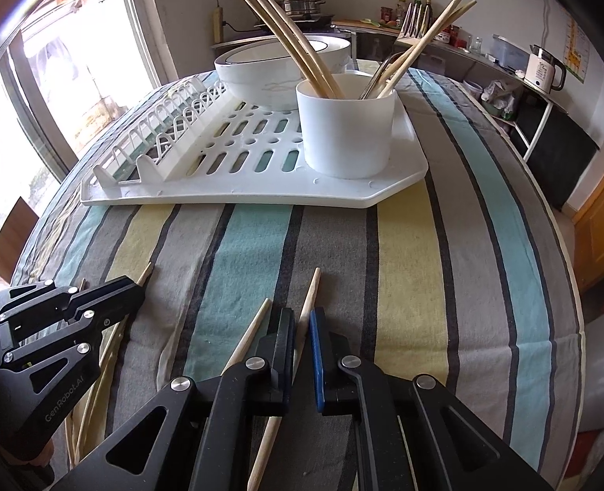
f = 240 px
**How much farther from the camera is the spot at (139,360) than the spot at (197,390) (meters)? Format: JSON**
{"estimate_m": 0.051}

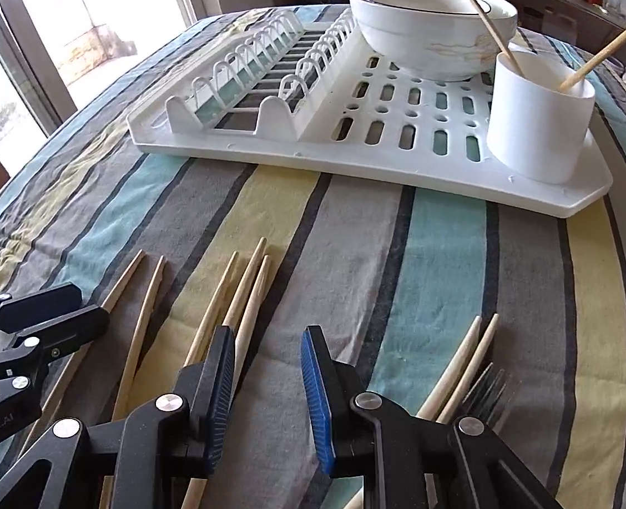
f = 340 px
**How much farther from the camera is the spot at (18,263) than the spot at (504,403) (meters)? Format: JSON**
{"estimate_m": 0.076}

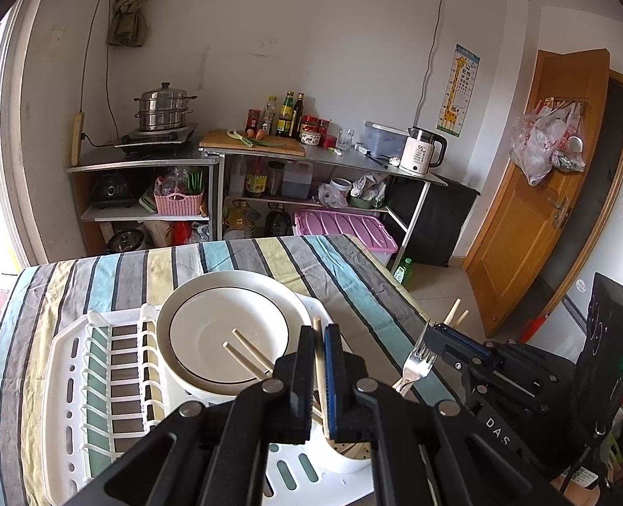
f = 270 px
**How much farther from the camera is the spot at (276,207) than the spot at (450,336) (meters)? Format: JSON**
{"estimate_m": 1.374}

